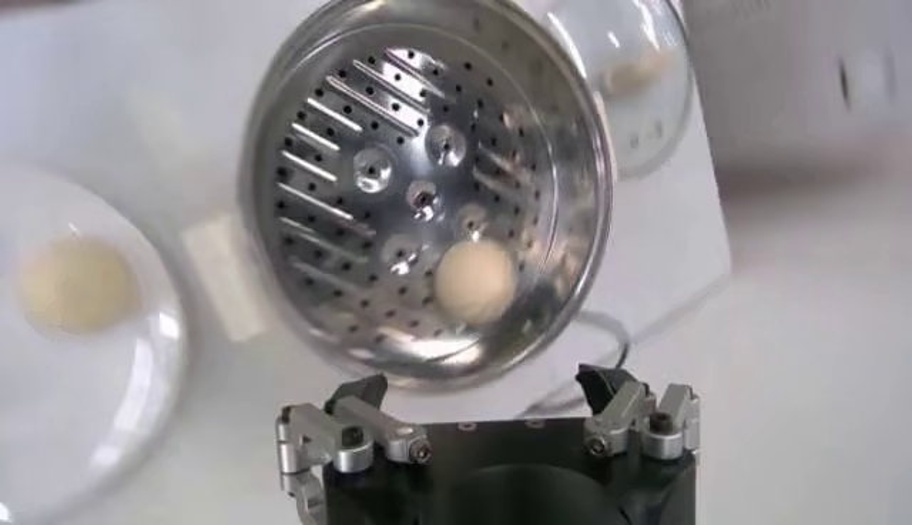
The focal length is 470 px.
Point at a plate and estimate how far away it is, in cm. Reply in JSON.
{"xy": [90, 387], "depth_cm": 43.1}
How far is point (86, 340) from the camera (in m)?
0.427
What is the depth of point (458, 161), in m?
0.415
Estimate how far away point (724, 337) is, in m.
0.669
